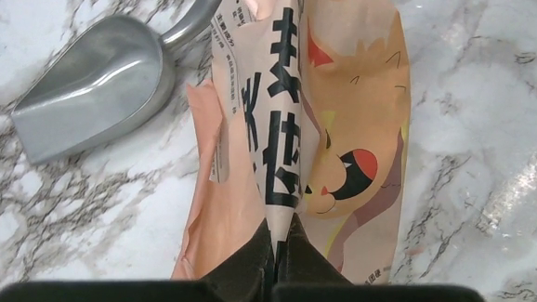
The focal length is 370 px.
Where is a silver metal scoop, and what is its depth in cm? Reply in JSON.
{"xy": [112, 80], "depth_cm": 30.8}
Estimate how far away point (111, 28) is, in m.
0.27
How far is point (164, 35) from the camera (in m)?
0.27
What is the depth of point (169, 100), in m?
0.30
